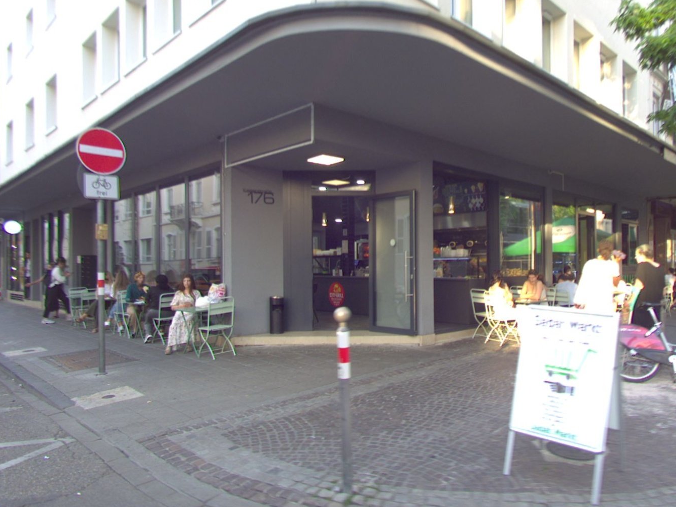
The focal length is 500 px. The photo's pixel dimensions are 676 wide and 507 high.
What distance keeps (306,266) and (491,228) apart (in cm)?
517

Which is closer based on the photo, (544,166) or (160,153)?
(160,153)

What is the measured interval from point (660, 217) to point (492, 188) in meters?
11.1

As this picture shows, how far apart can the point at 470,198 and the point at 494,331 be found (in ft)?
12.0

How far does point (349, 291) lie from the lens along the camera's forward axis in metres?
12.2

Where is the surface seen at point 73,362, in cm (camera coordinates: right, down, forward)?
(-398, 161, 806)

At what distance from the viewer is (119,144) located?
7189mm

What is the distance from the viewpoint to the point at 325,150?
7514 mm

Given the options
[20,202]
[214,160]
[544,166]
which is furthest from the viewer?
[20,202]

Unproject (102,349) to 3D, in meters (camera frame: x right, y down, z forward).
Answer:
(-4.05, 1.62, 9.17)

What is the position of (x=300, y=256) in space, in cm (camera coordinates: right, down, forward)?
(-64, 5, 897)

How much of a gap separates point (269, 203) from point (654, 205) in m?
13.6

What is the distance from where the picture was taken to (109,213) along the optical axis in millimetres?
12998

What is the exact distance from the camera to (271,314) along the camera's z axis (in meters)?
8.64

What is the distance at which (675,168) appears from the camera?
35.4ft

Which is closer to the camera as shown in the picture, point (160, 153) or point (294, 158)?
point (294, 158)

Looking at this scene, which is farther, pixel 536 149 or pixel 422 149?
pixel 536 149

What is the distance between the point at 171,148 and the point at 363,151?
398 centimetres

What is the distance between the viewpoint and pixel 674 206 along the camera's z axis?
17.3m

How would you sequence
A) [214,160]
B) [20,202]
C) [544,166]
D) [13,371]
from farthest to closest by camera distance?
[20,202] > [544,166] > [214,160] > [13,371]

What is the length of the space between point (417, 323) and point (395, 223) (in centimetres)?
169

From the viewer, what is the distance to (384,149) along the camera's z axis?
7587 millimetres

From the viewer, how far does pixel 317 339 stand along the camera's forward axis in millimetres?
8236
